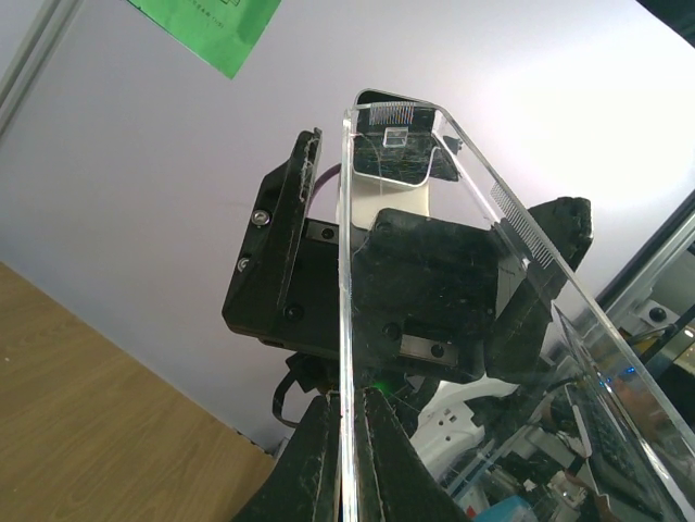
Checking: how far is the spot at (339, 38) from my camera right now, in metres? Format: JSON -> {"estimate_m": 0.677}
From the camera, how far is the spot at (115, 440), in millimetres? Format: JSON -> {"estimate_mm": 550}
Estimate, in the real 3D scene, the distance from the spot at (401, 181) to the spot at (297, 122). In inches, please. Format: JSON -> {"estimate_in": 23.2}
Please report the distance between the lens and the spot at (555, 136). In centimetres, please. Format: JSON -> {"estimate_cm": 69.6}
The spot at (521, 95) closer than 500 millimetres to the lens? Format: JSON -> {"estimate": false}
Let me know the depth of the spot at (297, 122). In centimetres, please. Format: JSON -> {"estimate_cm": 69.7}
